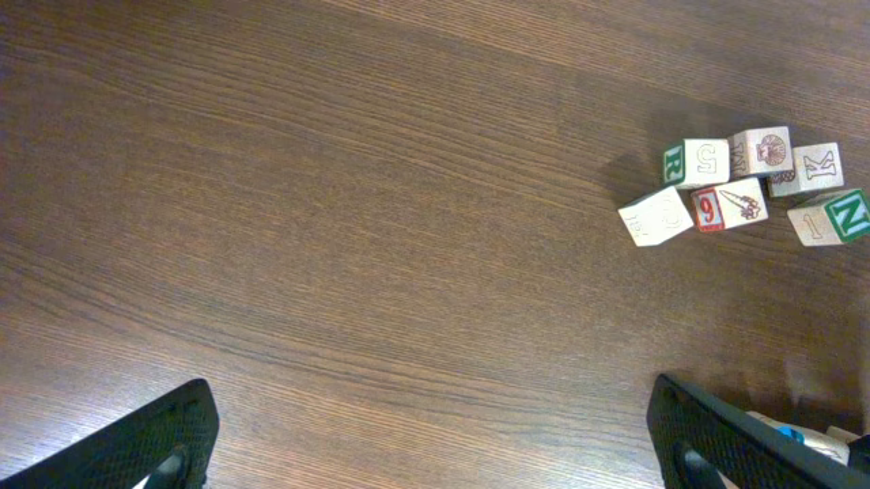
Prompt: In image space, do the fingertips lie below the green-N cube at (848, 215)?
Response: Yes.

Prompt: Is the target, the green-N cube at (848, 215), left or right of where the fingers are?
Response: Right.

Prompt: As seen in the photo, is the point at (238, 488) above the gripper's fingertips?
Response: No.

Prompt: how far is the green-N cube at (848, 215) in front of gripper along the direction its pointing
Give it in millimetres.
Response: About 205 millimetres.

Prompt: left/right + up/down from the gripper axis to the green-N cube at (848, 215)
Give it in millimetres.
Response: Right by 280 millimetres, down by 39 millimetres.

